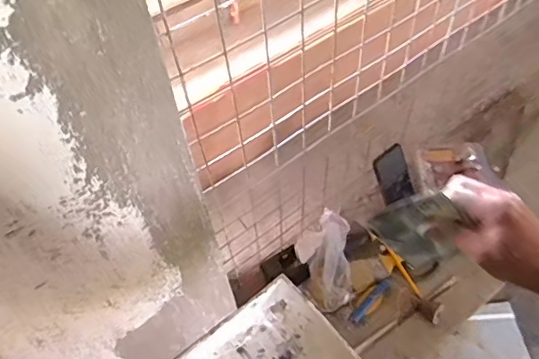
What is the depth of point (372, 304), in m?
0.924
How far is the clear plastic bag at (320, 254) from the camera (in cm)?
95.5
